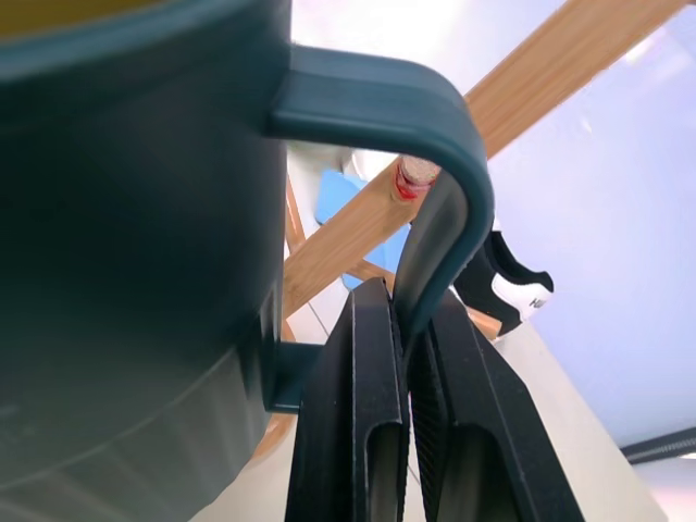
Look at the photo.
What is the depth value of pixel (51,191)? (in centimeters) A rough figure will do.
About 5 cm from the camera.

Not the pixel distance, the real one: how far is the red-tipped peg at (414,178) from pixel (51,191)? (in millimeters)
~123 mm

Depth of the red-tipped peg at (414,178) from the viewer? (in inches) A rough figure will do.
The depth is 6 in.

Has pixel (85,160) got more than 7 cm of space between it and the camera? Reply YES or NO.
NO

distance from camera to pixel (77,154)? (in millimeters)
50 mm, roughly.

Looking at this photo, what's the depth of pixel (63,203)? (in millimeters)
Its depth is about 51 mm.

